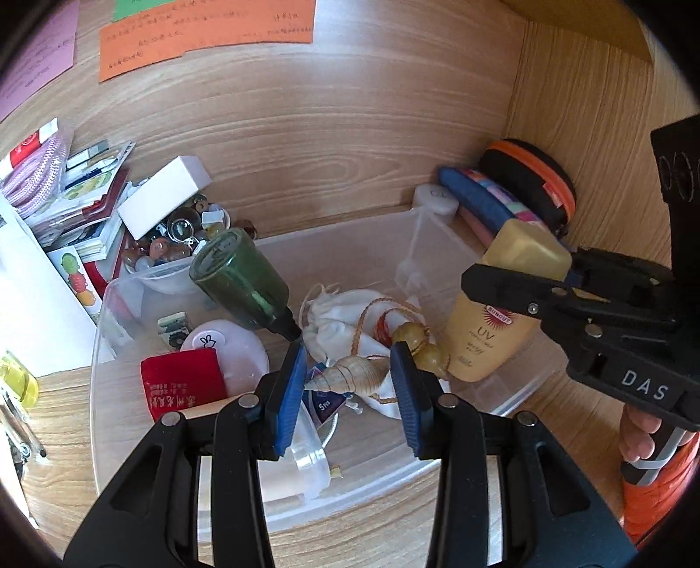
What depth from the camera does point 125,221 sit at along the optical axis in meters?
0.15

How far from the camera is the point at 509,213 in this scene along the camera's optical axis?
0.875 feet

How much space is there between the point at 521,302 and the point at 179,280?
213 mm

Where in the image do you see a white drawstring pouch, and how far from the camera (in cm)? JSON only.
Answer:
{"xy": [341, 315], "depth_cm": 15.7}

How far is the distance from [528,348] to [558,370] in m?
0.04

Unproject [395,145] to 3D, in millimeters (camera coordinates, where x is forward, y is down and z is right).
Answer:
(302, -171, 57)

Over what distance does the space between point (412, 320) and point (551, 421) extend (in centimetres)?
16.2

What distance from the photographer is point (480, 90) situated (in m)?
0.28

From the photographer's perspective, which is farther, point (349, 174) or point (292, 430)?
point (349, 174)

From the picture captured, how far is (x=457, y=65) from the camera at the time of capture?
9.52 inches

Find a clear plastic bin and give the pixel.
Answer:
[442,245]

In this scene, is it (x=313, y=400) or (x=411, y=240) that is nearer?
(x=313, y=400)

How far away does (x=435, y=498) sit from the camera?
0.12 m

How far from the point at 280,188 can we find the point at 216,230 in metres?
0.10

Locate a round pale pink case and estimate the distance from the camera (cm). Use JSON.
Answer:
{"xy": [239, 356], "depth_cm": 13.8}

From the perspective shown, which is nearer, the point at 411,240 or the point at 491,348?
the point at 491,348

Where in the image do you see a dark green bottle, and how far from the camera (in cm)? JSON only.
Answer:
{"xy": [241, 284], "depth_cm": 13.5}

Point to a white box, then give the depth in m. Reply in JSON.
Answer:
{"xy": [164, 201], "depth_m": 0.160}

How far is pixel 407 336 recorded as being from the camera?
13.8cm

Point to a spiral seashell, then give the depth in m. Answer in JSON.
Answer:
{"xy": [348, 377], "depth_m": 0.110}

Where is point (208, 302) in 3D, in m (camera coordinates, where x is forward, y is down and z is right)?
(0.212, 0.017, -0.123)

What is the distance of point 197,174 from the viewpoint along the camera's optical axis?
0.590ft

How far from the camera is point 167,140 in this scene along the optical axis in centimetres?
18.0
